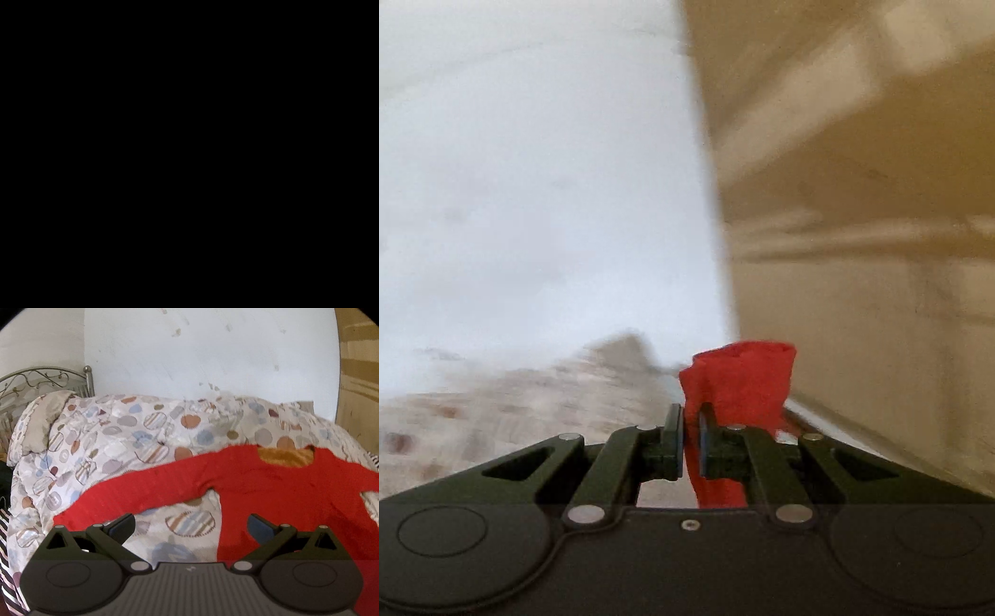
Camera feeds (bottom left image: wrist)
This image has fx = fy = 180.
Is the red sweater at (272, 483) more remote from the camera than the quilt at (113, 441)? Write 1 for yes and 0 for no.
0

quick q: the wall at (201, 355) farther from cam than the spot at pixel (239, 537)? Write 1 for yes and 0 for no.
1

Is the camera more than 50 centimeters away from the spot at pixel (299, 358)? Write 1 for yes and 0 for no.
1

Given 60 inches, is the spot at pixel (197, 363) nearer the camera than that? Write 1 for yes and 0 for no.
1

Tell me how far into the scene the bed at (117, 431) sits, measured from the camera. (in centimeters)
48.1 centimeters

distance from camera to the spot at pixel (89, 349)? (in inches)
46.2 inches

